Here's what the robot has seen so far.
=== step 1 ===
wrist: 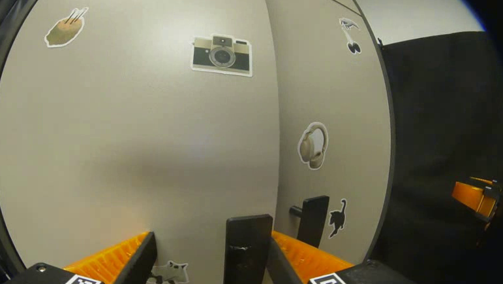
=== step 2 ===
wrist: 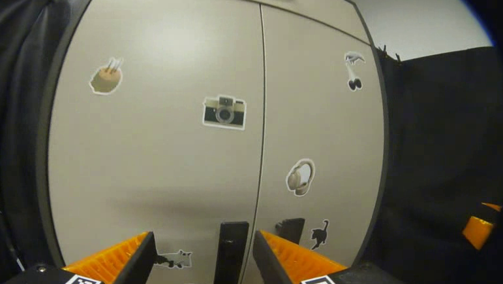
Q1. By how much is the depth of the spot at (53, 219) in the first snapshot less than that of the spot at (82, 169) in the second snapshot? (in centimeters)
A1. 6.4 cm

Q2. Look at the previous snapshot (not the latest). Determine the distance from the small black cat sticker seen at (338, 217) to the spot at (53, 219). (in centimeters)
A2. 27.8 cm

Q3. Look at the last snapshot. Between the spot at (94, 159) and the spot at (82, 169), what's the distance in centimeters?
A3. 1.9 cm

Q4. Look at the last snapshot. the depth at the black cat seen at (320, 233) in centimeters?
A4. 25.6 cm

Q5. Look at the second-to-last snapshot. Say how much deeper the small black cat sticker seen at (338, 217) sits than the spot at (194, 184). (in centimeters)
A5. 8.5 cm

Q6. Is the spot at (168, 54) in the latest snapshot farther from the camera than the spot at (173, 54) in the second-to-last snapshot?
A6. Yes

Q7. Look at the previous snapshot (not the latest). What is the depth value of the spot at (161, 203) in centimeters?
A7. 12.3 cm

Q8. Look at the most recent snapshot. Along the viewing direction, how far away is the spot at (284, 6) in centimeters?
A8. 26.8 cm

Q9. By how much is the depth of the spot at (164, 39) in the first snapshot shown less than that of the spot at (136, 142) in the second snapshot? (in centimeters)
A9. 4.9 cm

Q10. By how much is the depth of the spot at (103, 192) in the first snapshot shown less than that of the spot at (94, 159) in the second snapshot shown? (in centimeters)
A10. 5.1 cm

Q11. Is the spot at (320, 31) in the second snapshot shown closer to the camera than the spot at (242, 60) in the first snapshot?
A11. No

